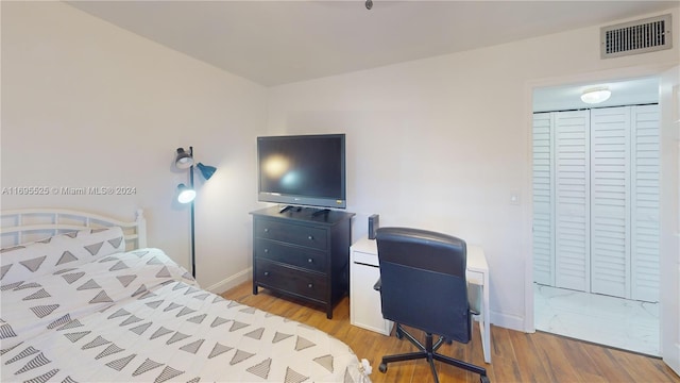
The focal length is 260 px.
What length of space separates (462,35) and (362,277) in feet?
7.02

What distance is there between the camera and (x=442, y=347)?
210cm

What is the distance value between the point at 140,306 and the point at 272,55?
2224 mm

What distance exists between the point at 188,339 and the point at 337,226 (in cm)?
155

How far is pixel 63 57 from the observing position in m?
1.74

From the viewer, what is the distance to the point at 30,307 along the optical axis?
4.10 feet

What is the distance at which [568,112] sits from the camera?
9.86 ft

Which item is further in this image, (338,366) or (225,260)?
(225,260)

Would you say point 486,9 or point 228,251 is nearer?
point 486,9

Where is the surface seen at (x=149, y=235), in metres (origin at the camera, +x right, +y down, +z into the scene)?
(-1.64, 0.38, 2.26)

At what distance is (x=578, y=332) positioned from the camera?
2.23m

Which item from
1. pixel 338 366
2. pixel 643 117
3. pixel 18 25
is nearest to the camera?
pixel 338 366

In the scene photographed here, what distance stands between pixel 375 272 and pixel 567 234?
250 cm

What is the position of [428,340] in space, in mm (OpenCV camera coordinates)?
(591, 994, 1753)

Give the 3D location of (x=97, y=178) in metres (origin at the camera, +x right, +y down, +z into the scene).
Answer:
(-1.78, -0.10, 1.93)

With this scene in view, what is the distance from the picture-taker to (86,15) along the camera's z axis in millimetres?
1830

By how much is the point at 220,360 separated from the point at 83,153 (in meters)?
1.81

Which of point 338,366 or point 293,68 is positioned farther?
point 293,68

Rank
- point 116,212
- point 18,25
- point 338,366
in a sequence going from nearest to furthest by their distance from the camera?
1. point 338,366
2. point 18,25
3. point 116,212

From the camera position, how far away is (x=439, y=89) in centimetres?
248

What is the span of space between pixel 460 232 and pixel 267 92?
283cm

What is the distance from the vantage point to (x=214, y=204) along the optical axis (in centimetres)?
286

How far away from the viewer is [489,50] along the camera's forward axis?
2.28 m
